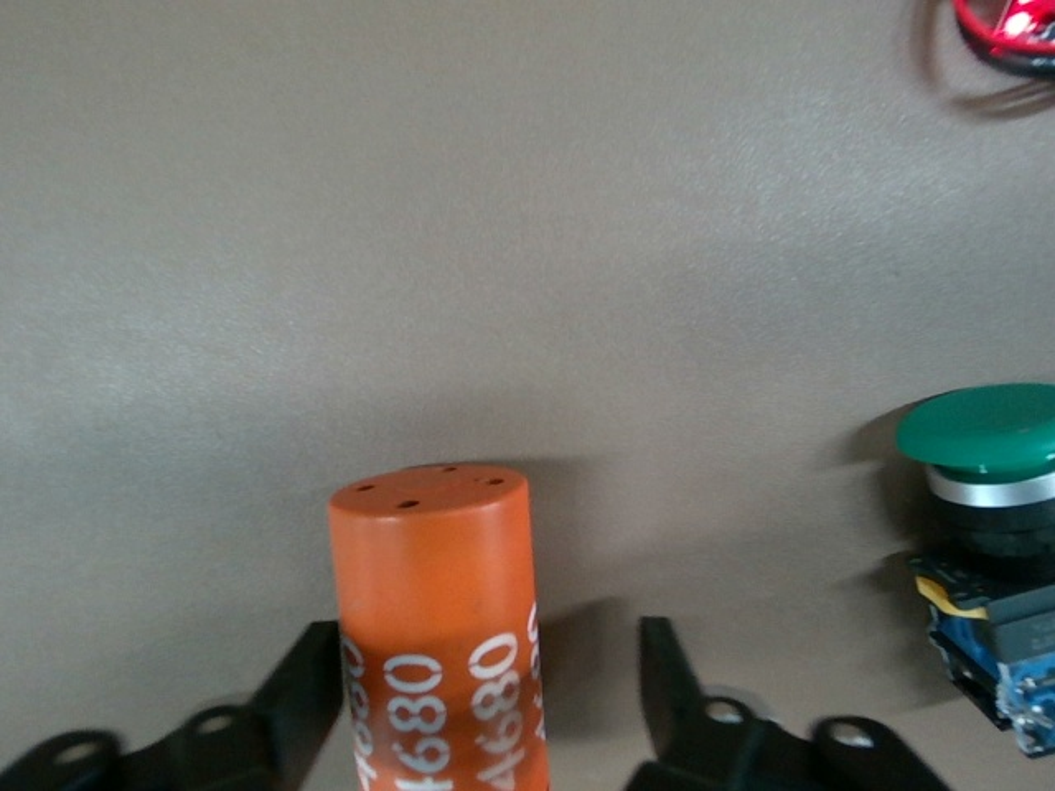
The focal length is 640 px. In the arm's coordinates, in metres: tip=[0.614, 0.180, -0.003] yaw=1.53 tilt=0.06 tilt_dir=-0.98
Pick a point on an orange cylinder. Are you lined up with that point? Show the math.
Orange cylinder: pixel (436, 617)
Where the gripper would land: (492, 644)
Offset right in the picture ≈ -0.007 m
Offset up in the picture ≈ 0.024 m
Picture right, in the arm's axes = (cos(yaw), sin(yaw)) = (cos(1.53), sin(1.53)) = (0.041, 0.999)
Picture up, in the arm's axes = (-sin(yaw), cos(yaw)) = (-0.999, 0.041)
Move = offset right · picture right + offset up · picture up = -0.007 · (0.041, 0.999) + 0.024 · (-0.999, 0.041) = (-0.024, -0.006) m
New position = tip + move = (0.614, 0.180) + (-0.024, -0.006) = (0.590, 0.174) m
Length of the move = √((-0.024)² + (-0.006)²) = 0.025 m
Lined up (within 0.02 m)? 0.025 ≥ 0.02, so no
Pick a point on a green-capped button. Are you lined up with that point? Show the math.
Green-capped button: pixel (986, 538)
Where the gripper would land: (492, 644)
Offset right in the picture ≈ 0.115 m
Offset up in the picture ≈ 0.032 m
Picture right, in the arm's axes = (cos(yaw), sin(yaw)) = (cos(1.53), sin(1.53)) = (0.041, 0.999)
Picture up, in the arm's axes = (-sin(yaw), cos(yaw)) = (-0.999, 0.041)
Move = offset right · picture right + offset up · picture up = 0.115 · (0.041, 0.999) + 0.032 · (-0.999, 0.041) = (-0.027, 0.116) m
New position = tip + move = (0.614, 0.180) + (-0.027, 0.116) = (0.587, 0.296) m
Length of the move = √((-0.027)² + 0.116²) = 0.119 m
Lined up (within 0.02 m)? 0.119 ≥ 0.02, so no
